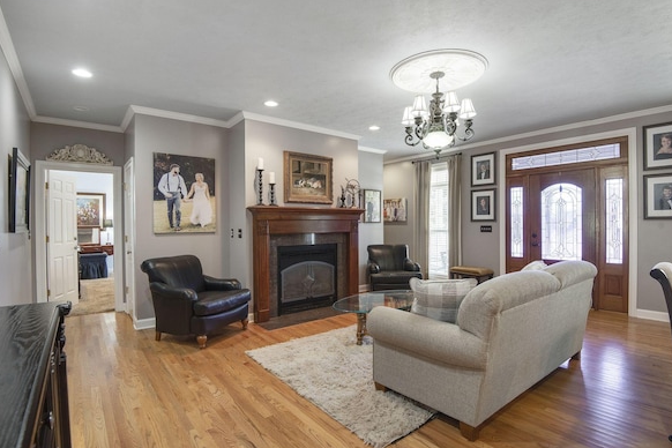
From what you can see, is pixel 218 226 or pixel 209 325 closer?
pixel 209 325

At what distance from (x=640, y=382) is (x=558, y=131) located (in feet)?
12.2

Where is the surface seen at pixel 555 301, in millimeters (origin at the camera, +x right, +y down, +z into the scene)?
(1549, 548, 2429)

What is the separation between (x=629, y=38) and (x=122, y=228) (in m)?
6.06

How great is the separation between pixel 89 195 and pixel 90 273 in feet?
8.67

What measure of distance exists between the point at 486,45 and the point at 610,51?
107cm

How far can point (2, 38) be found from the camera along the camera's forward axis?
2.63 meters

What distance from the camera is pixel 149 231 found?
4.35 m

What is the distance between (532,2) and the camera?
2.21m

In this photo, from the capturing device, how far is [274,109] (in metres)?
4.36

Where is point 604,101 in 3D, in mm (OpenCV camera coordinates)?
(3143, -1439, 4028)

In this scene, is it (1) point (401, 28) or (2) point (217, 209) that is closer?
(1) point (401, 28)

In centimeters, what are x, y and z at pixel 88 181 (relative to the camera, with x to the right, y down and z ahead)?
(-654, -111, 947)

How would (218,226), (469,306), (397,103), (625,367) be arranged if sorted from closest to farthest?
(469,306) → (625,367) → (397,103) → (218,226)

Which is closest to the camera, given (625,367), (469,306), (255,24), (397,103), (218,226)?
(469,306)

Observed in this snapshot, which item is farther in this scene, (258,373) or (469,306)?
(258,373)

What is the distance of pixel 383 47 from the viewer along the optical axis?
9.16ft

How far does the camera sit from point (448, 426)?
7.15ft

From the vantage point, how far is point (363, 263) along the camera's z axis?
6406 mm

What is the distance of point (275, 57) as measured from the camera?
2988 millimetres

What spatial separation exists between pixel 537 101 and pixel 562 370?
9.56ft

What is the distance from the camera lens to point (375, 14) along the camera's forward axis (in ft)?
7.71

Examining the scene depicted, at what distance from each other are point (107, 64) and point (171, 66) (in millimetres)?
528
